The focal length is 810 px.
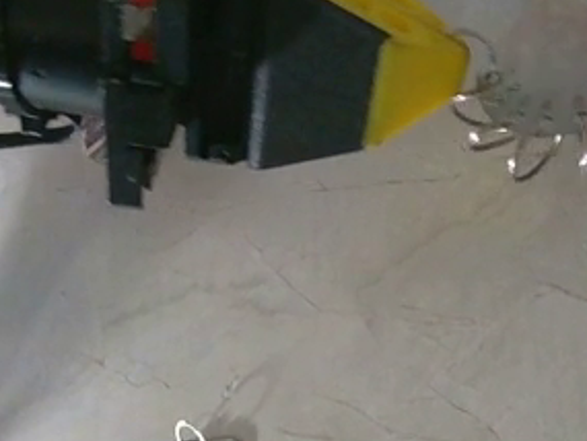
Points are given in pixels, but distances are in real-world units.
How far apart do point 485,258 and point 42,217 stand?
0.910ft

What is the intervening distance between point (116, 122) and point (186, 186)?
17.6cm

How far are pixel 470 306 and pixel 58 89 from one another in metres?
0.151

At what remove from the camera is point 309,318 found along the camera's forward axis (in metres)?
0.322

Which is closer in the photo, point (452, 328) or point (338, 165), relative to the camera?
point (452, 328)

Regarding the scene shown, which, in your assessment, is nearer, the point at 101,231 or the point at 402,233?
the point at 402,233

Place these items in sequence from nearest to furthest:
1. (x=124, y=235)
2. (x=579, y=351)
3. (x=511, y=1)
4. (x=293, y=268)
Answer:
(x=579, y=351), (x=511, y=1), (x=293, y=268), (x=124, y=235)

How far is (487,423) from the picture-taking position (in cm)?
26.2

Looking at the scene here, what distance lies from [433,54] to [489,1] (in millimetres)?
87

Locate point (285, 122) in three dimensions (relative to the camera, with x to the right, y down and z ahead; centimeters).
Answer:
(-0.2, -2.8, 23.9)

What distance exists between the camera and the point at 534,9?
0.296 m

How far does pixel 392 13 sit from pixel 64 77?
95 millimetres

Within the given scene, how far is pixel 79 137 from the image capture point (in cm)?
45.9

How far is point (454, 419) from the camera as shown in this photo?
0.886ft

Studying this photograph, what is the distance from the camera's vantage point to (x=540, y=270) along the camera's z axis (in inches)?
10.49

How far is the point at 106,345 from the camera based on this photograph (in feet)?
1.301

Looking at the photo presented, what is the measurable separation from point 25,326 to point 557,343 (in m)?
0.300

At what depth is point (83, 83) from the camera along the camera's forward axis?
23.1 centimetres

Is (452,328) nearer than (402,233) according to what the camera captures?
Yes

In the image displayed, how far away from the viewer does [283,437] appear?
0.313 metres

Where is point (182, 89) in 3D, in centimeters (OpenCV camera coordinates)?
(-2.9, -3.3, 21.4)

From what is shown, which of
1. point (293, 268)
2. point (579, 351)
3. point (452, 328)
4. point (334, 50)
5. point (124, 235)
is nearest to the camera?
point (334, 50)

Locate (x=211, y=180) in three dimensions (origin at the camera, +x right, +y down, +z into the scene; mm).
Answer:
(-38, -18, 380)
